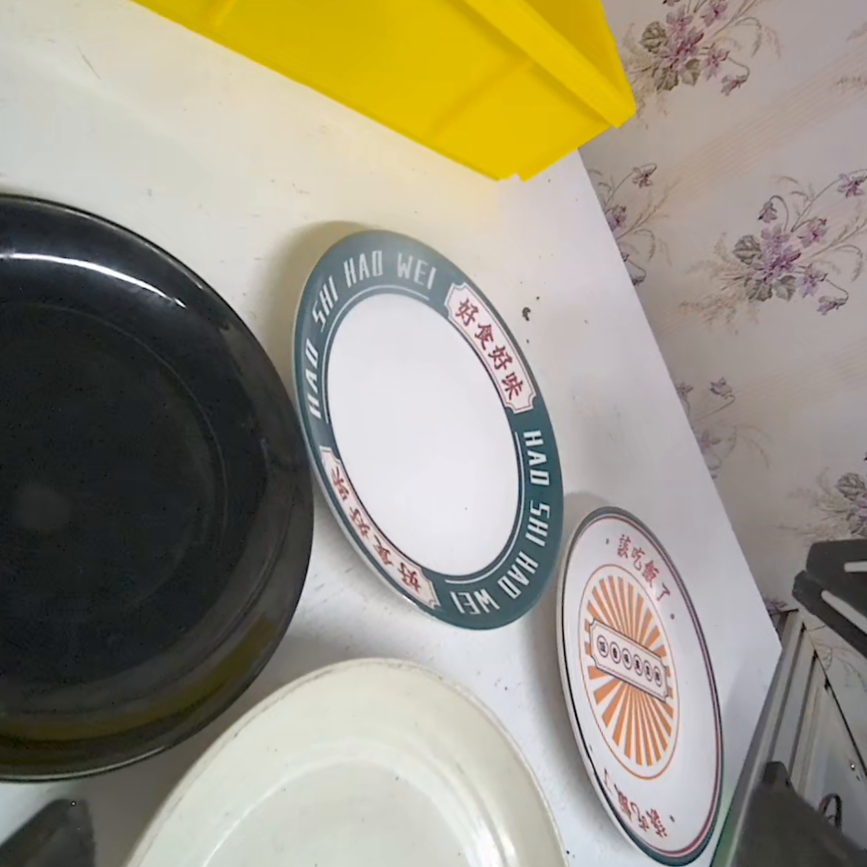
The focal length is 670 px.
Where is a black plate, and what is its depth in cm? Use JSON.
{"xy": [2, 482], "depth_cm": 17.8}
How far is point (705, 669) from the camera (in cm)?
45.3
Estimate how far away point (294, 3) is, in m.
0.287
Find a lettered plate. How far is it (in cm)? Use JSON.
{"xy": [421, 403], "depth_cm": 32.2}
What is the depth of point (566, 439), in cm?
43.3
